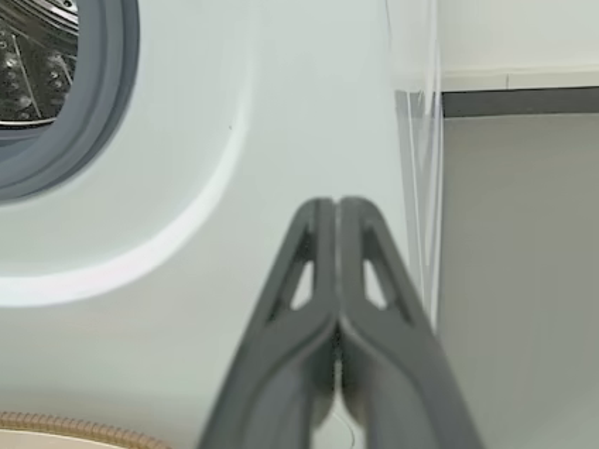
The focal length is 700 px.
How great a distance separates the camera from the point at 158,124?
0.415 metres

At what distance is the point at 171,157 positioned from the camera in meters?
0.428

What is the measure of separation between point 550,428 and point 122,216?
1.409 ft

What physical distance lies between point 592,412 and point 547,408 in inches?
1.57

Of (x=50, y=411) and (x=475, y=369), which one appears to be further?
(x=475, y=369)

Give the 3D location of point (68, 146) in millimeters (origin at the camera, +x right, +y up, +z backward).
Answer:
(-143, 49, -435)

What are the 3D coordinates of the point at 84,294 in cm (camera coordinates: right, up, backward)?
(-15.2, -4.8, -50.4)

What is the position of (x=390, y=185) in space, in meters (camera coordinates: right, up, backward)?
(0.050, 0.022, -0.389)

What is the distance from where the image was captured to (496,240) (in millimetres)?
834

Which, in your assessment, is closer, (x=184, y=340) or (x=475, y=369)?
(x=184, y=340)

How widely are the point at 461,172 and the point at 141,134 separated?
0.602m

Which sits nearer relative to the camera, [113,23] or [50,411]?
[113,23]

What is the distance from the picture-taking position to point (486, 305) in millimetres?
763

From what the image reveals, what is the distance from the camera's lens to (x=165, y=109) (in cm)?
40.6

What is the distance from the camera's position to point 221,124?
0.401m

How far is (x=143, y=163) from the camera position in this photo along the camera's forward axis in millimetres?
438

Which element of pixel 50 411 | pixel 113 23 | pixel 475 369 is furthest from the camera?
pixel 475 369

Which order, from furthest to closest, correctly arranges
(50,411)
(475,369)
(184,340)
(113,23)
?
(475,369) → (50,411) → (184,340) → (113,23)

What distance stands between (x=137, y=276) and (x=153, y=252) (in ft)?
0.067

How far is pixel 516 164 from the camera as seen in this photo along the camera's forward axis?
93.3 cm

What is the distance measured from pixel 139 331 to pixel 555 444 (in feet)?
1.250

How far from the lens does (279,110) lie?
368 millimetres

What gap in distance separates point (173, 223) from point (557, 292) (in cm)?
47.2
